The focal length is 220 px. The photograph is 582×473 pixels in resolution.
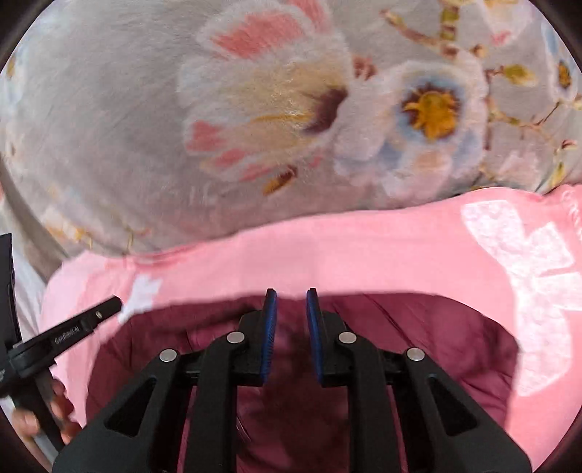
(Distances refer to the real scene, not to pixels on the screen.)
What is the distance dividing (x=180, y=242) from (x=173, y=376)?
0.335 m

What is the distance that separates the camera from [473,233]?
0.222 metres

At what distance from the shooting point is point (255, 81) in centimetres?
15.0

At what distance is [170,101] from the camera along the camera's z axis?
15.2cm

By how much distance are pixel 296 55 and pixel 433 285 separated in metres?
0.247

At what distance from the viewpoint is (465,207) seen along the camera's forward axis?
242 millimetres

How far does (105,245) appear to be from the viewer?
0.371 meters

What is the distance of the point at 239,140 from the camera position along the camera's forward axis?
0.197m

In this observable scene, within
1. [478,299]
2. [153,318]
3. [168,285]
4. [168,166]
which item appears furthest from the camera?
[168,285]

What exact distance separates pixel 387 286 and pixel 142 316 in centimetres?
32.0

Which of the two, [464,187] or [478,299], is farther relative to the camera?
[464,187]

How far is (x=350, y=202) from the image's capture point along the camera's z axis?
0.288 m

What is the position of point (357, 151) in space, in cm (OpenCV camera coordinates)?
(7.2, -9.0, 22.0)

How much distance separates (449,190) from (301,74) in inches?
10.06

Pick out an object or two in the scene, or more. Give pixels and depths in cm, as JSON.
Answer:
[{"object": "pink blanket", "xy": [364, 254], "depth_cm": 24.4}]

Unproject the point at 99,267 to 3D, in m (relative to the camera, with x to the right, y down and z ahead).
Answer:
(-0.439, 0.072, 0.369)

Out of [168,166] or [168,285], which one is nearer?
[168,166]

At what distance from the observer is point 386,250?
0.241m
